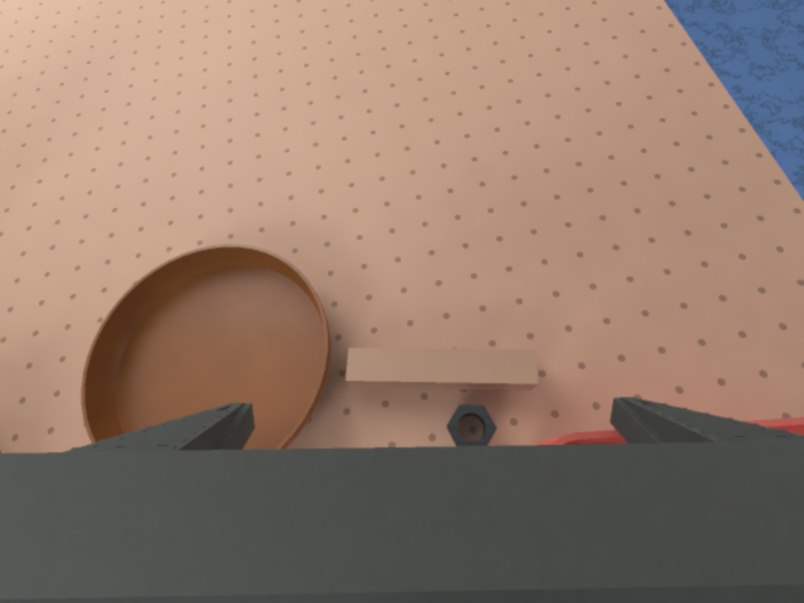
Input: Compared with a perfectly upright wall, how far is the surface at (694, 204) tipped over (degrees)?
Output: 90
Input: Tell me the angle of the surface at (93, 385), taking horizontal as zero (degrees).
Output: 85
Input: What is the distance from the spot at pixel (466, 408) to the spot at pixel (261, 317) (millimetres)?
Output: 97
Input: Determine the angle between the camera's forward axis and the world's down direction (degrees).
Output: 23
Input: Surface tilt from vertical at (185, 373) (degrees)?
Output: 90
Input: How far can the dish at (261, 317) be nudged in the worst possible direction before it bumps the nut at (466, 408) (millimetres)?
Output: 49
